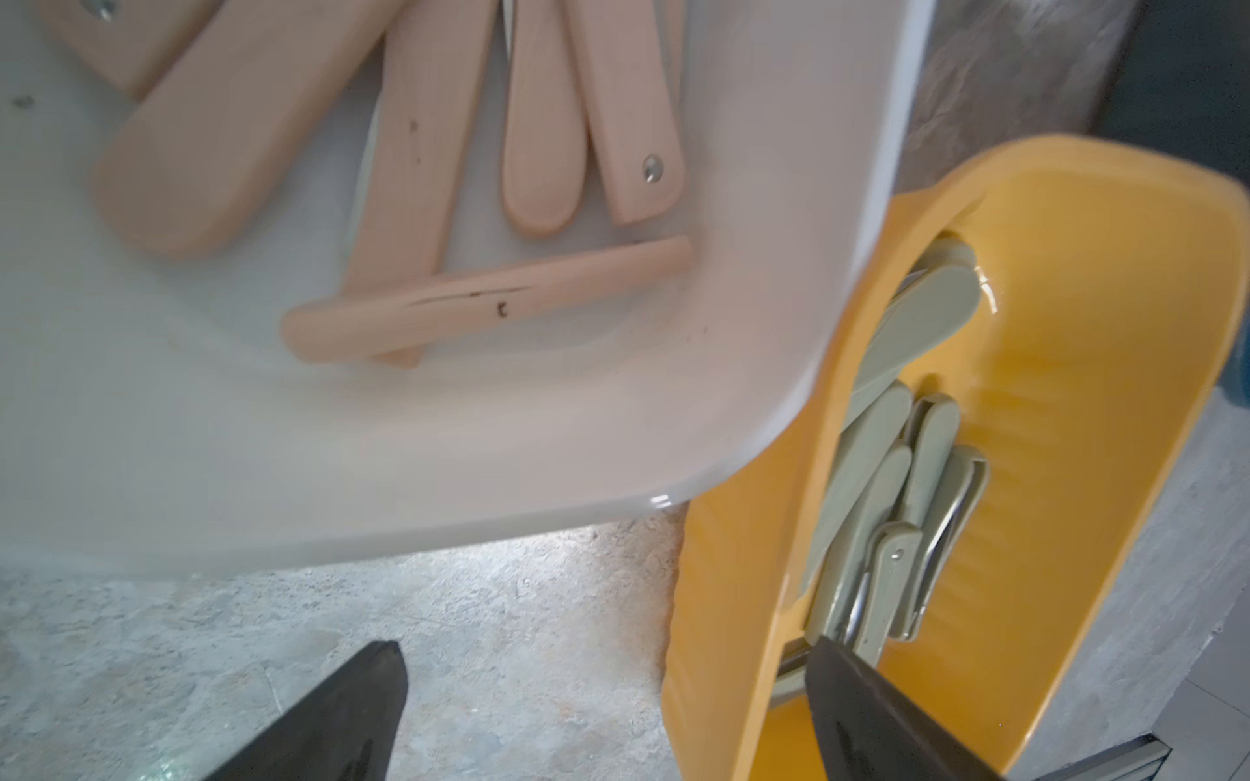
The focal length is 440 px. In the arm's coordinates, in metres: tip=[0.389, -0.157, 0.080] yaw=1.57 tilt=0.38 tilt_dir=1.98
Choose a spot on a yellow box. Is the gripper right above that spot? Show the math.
Yellow box: pixel (1104, 232)
Spot straight below the gripper: (546, 507)
Error right in the image: about 0.179 m
Error up in the image: about 0.083 m
Image right, in the arm's axes = (cos(yaw), sin(yaw)) = (cos(1.57), sin(1.57)) = (0.001, 1.000)
Image up, in the arm's axes = (-sin(yaw), cos(yaw)) = (-1.000, 0.001)
Move = error right * image right + error up * image up = 0.179 * (0.001, 1.000) + 0.083 * (-1.000, 0.001) = (-0.083, 0.179) m
New position = tip + move = (0.389, -0.157) + (-0.083, 0.179) = (0.306, 0.022) m
Length of the move = sqrt((-0.083)^2 + 0.179^2) = 0.197 m
Lined up (within 0.02 m)? 0.197 >= 0.02, so no
